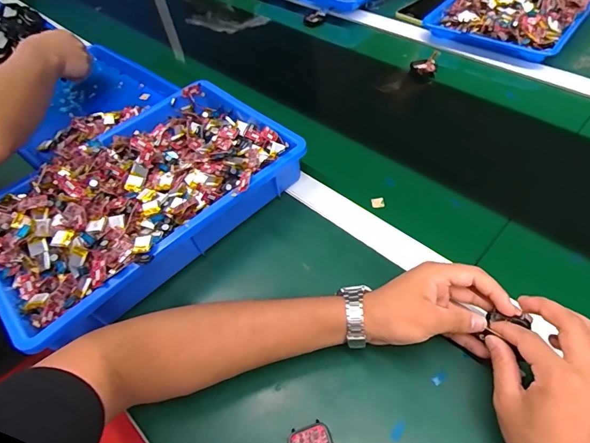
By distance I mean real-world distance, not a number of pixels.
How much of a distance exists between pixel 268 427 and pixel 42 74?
525mm

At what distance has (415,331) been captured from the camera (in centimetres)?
33.9

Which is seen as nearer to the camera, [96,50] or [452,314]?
[452,314]

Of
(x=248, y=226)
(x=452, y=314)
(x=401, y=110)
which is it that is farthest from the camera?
(x=401, y=110)

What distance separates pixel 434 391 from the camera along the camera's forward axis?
352mm

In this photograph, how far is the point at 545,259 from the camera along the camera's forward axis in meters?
0.546

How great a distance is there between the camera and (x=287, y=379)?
0.381 m

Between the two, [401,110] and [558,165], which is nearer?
[558,165]

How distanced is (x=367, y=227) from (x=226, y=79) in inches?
51.85

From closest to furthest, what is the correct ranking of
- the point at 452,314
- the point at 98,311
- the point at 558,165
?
the point at 452,314
the point at 98,311
the point at 558,165

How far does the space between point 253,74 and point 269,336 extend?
167.4 cm

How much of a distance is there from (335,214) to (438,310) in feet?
0.865

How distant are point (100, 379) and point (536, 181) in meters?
1.092

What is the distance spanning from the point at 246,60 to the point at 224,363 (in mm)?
1606

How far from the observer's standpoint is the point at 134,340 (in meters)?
0.355

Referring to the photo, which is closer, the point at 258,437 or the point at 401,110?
the point at 258,437

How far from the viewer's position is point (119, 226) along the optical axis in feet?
1.480

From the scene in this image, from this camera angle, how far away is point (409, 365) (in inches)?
14.52

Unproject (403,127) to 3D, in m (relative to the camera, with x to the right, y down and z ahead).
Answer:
(0.324, -0.280, 1.160)

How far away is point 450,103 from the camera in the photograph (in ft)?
3.503

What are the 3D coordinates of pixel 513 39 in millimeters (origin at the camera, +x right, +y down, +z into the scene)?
(366, -304, 639)

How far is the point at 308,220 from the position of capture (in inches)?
19.78

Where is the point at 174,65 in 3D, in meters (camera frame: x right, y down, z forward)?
(-0.416, -0.544, 1.414)
